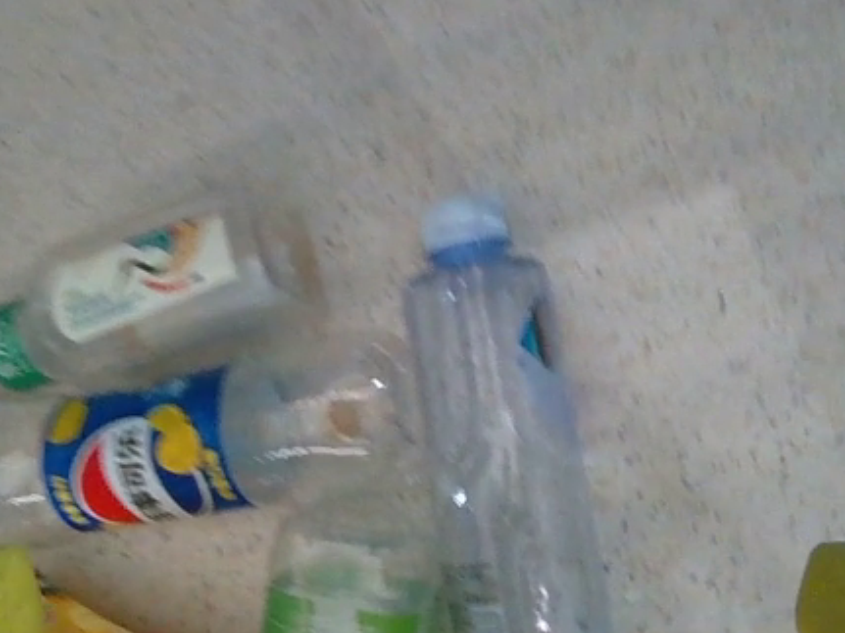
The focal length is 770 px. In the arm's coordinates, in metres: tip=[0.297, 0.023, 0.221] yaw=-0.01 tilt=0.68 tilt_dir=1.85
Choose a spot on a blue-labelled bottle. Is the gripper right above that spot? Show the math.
Blue-labelled bottle: pixel (273, 426)
Going straight down, the gripper lands at: (533, 495)
Error right in the image: about -0.089 m
Error up in the image: about 0.023 m
Image right, in the arm's axes = (cos(yaw), sin(yaw)) = (cos(-0.01), sin(-0.01)) = (1.000, -0.010)
Image up, in the arm's axes = (-sin(yaw), cos(yaw)) = (0.010, 1.000)
Move = error right * image right + error up * image up = -0.089 * (1.000, -0.010) + 0.023 * (0.010, 1.000) = (-0.089, 0.024) m
Target = tip + move = (0.297, 0.023) + (-0.089, 0.024) = (0.208, 0.047) m
Length of the move = sqrt((-0.089)^2 + 0.024^2) = 0.092 m
Lined up (within 0.02 m)? 0.092 >= 0.02, so no
